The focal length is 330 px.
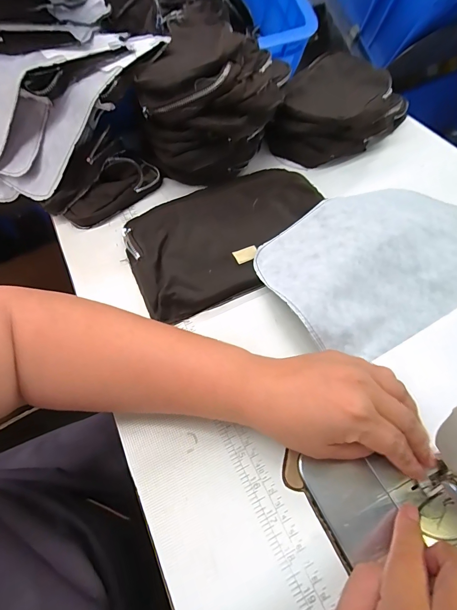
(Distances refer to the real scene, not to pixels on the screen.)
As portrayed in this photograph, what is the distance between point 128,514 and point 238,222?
0.358m

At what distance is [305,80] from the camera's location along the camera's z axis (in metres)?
0.475

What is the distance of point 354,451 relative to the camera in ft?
0.817

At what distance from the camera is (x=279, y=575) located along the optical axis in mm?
237

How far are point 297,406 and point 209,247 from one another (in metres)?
0.208

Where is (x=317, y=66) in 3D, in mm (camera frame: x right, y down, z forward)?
(127, -340, 476)

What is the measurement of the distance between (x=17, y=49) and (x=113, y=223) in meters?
0.201

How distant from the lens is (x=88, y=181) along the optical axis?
425 millimetres

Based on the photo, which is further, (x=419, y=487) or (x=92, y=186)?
(x=92, y=186)

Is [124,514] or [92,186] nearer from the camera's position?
[124,514]

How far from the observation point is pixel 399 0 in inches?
25.28

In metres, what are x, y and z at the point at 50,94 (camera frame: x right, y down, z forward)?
(-0.198, -0.234, 0.373)

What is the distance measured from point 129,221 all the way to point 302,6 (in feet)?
1.417

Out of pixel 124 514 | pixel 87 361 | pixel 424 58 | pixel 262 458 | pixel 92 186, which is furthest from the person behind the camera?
pixel 424 58

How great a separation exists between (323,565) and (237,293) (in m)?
0.239

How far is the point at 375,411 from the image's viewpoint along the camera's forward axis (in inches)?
9.10

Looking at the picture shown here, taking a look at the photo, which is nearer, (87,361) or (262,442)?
(87,361)

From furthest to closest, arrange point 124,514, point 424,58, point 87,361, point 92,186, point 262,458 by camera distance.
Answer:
1. point 424,58
2. point 92,186
3. point 124,514
4. point 262,458
5. point 87,361

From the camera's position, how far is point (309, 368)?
0.260m

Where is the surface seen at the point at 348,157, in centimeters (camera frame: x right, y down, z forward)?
(16.9, -20.6, 47.0)

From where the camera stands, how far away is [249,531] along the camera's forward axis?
0.253 m

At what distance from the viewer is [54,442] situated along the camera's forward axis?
0.440 meters

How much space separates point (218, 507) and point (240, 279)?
209mm
